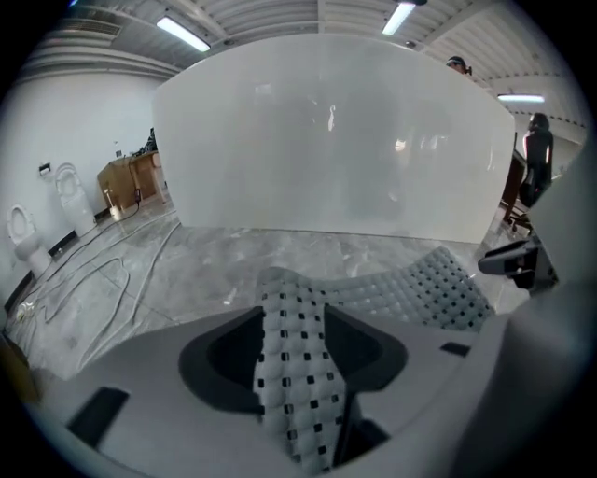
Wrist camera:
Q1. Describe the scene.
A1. A gripper holds a pale, quilted-looking sheet dotted with dark squares above a shiny grey floor. A broad white panel stands ahead, with two white toilet-like objects and loose cables off to the left. Bright strip lights hang from the ceiling of the large room.

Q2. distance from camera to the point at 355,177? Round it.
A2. 0.34m.

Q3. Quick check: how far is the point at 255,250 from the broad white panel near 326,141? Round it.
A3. 0.34m.

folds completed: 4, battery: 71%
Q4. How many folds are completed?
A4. 4 folds are completed.

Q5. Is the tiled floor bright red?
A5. No, it's grey.

